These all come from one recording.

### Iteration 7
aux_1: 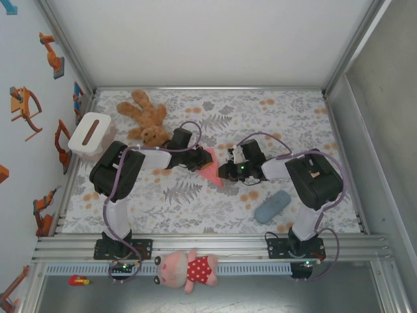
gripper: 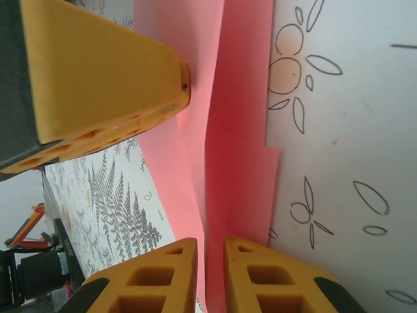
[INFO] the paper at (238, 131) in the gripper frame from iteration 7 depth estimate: 9.1 centimetres
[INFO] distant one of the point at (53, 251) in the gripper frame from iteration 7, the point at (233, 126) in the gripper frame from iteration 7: the point at (53, 251) in the gripper frame from iteration 7

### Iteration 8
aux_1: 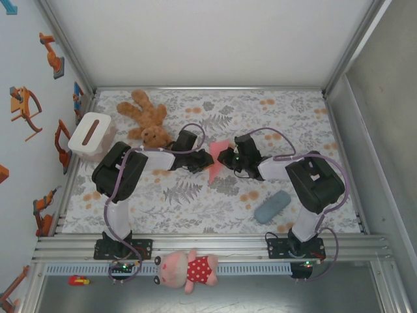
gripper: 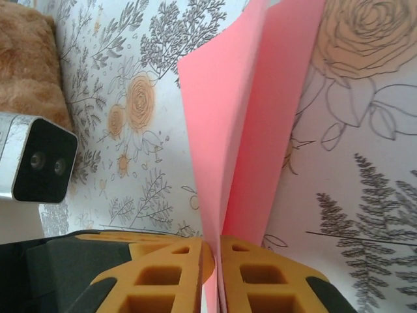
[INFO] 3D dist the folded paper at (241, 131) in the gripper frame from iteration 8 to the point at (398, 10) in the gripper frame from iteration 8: 6.7 centimetres
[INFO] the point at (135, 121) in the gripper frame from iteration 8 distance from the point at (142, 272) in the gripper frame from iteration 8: 14.2 centimetres
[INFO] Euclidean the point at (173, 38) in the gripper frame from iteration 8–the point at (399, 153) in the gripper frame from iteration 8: 13.3 centimetres
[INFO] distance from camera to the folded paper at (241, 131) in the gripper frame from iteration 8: 11.7 centimetres
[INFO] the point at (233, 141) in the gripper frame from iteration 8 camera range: 11.8 centimetres
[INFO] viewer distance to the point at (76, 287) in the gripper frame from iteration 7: 36.4 centimetres
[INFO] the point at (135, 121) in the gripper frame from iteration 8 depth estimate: 19.3 centimetres
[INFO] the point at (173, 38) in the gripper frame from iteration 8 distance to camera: 15.7 centimetres
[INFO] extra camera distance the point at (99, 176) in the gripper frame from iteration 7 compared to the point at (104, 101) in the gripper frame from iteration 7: 17.7 centimetres
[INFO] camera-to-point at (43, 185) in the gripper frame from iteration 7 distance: 63.5 centimetres
